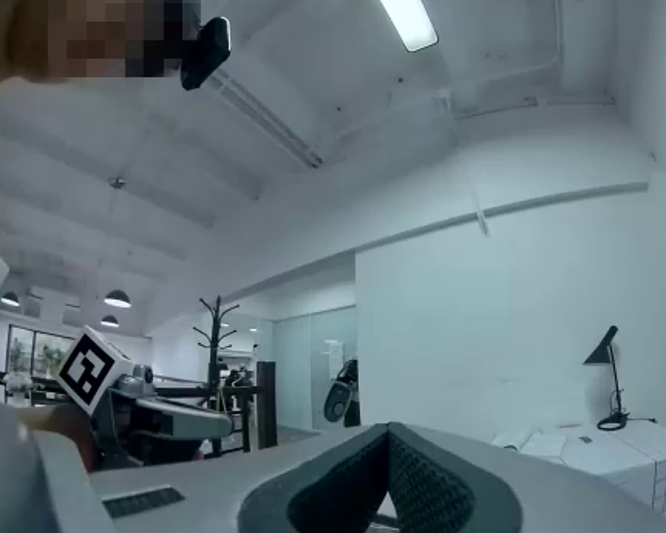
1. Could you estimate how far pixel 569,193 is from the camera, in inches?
Approx. 40.6 inches
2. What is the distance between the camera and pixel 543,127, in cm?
Approx. 126.9 centimeters
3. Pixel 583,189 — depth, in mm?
Approx. 969 millimeters
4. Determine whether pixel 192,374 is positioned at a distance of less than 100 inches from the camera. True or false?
False
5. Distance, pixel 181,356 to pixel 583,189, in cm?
Approx. 608.7 centimeters
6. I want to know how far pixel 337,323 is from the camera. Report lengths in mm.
Approx. 4206 millimeters
